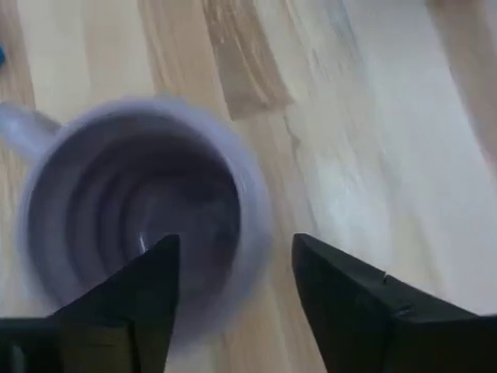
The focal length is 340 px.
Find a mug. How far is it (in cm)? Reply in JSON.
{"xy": [146, 174], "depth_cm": 17.1}
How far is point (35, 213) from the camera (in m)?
0.111
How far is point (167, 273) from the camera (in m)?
0.083
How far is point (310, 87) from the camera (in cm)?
20.8
